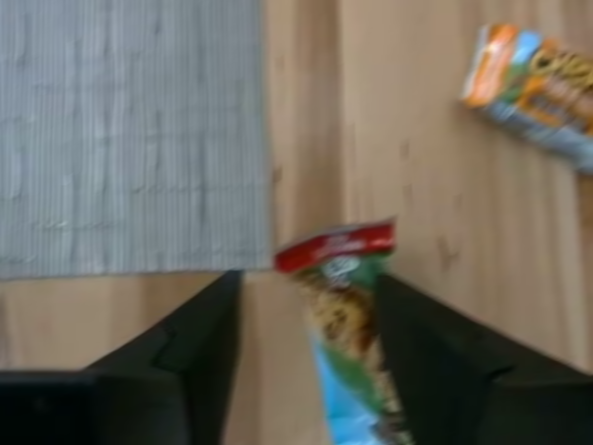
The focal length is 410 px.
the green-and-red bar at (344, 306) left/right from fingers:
Right by 0.5 inches.
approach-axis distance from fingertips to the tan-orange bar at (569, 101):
2.0 inches.
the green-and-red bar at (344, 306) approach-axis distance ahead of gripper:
0.9 inches.
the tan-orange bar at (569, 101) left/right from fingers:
Right by 3.6 inches.
